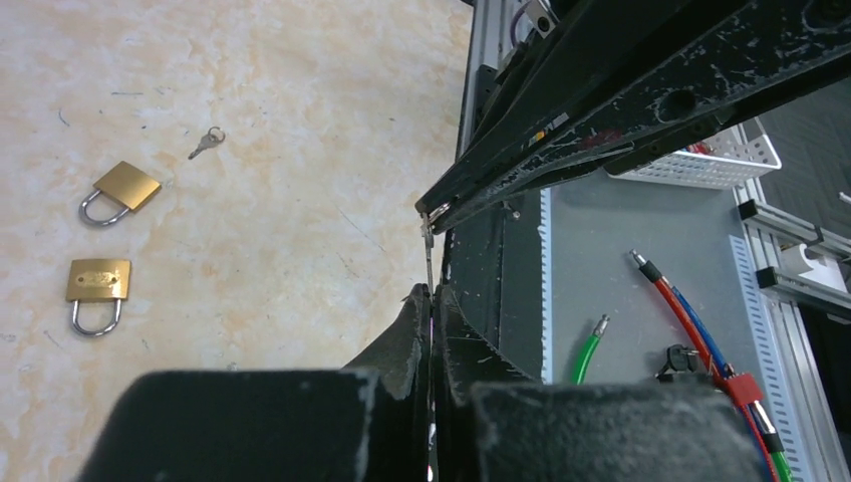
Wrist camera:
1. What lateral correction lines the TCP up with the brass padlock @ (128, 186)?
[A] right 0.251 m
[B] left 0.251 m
[B]
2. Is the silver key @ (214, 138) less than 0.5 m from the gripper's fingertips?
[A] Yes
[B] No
[A]
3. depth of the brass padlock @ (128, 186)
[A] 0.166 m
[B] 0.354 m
[B]
